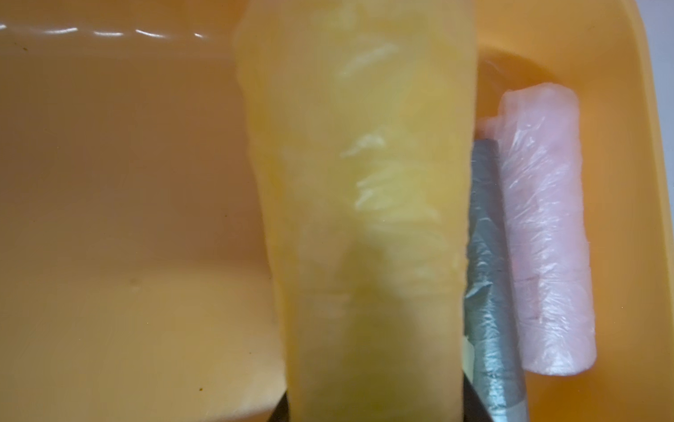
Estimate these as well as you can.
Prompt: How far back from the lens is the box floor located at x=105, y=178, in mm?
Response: 140 mm.

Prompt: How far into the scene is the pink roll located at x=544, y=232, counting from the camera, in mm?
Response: 140 mm.

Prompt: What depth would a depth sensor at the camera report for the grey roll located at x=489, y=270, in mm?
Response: 131 mm.

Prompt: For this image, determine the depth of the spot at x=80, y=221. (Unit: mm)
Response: 138 mm.

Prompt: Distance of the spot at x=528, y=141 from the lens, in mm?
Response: 138 mm.

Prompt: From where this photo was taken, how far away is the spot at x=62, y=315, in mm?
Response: 136 mm.

